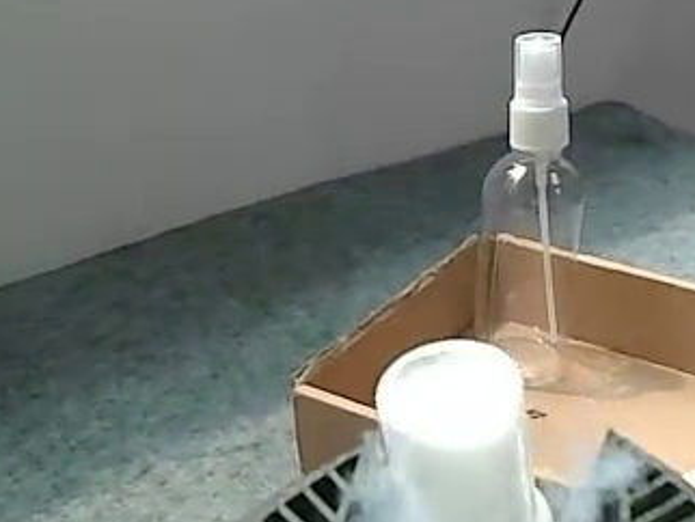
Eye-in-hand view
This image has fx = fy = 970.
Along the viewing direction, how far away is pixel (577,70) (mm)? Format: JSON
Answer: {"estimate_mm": 742}
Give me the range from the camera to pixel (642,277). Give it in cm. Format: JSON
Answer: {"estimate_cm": 41.7}
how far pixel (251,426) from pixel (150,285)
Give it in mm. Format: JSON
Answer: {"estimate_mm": 138}
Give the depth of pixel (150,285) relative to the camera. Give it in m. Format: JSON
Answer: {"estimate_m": 0.508}
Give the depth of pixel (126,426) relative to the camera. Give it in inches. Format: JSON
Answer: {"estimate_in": 15.7}
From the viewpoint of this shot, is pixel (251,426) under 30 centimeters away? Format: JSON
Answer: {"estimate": false}
